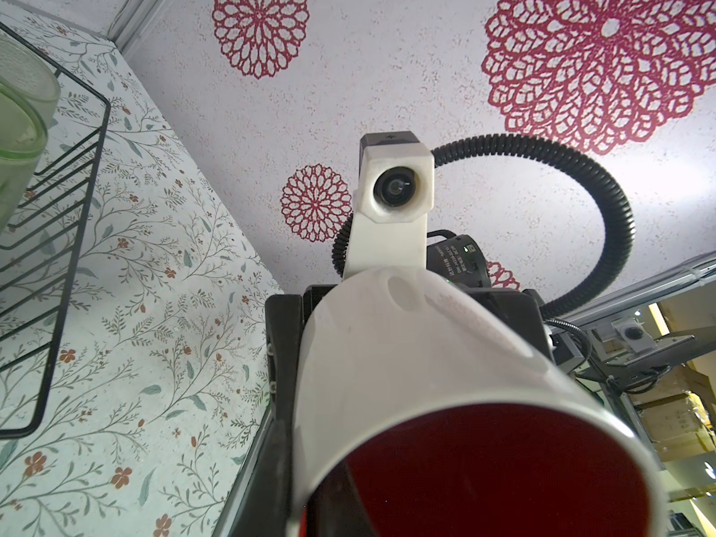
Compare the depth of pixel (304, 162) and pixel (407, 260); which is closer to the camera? pixel (407, 260)
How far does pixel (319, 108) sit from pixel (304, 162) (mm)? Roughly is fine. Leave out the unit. 108
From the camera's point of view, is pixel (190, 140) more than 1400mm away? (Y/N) N
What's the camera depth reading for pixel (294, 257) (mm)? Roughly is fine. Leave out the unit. 745
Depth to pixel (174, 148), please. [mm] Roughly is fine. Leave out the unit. 572
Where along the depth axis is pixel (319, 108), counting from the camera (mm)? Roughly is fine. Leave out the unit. 630
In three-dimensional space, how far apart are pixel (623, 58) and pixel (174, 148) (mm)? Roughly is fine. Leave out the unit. 819
